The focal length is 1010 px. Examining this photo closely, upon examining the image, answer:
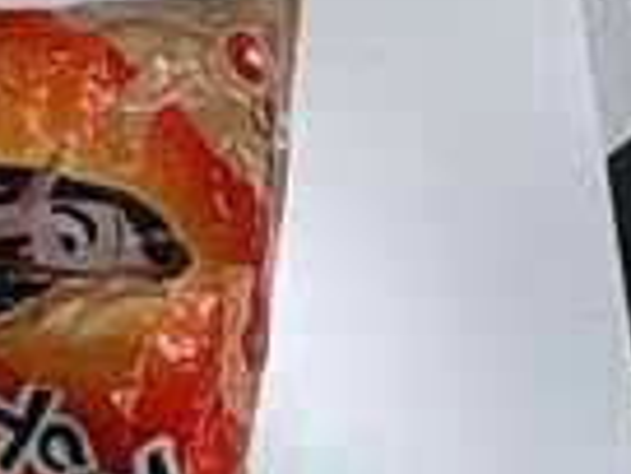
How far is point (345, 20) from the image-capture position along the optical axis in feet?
1.38

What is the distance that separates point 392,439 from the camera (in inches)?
18.72

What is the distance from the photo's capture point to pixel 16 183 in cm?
23.3

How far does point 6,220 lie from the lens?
231 mm

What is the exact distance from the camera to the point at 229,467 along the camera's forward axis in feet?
0.77

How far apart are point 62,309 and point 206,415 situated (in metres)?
0.04

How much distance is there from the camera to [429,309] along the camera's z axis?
0.48 metres

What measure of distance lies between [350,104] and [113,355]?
0.748 feet

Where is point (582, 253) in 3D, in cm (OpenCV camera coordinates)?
(14.7, 1.0, 57.1)

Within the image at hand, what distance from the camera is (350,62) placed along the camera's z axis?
424 millimetres

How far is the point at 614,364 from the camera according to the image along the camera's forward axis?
614mm

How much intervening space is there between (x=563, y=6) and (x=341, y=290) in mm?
201

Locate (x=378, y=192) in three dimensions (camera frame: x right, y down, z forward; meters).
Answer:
(0.026, -0.019, 0.447)

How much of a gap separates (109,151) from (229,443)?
75 mm

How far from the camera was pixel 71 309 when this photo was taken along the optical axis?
225mm

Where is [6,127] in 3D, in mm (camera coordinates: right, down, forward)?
(-73, -26, 236)
